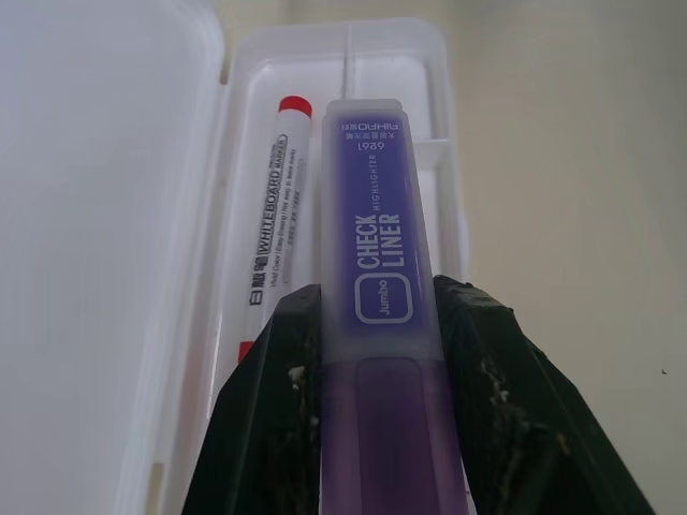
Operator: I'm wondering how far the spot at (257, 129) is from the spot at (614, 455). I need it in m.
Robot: 0.158 m
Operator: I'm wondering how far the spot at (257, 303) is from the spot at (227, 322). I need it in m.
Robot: 0.014 m
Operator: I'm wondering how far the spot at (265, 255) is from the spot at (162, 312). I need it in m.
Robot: 0.040 m
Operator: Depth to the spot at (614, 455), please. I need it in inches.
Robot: 2.2 in
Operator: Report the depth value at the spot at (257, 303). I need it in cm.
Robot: 13.9 cm
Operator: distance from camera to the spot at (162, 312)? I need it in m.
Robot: 0.142 m
